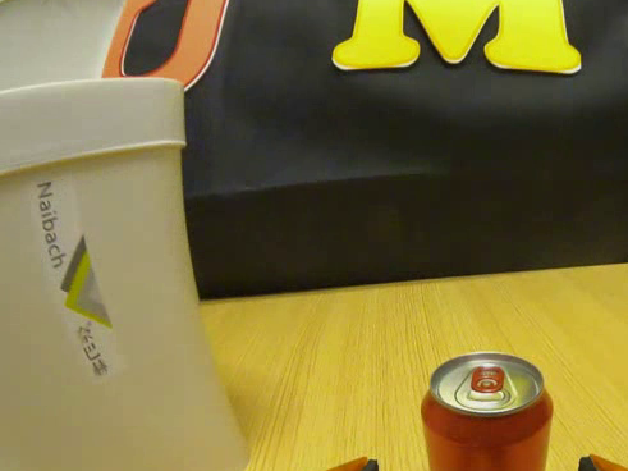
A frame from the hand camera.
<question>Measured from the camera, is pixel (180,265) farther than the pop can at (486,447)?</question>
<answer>Yes</answer>
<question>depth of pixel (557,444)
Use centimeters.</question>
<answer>20.3 cm</answer>
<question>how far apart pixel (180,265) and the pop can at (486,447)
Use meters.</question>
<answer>0.193 m</answer>
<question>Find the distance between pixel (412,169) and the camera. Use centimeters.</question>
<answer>52.3 cm</answer>
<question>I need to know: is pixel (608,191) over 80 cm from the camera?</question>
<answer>No</answer>
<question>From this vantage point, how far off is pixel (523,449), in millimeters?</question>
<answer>129 mm</answer>
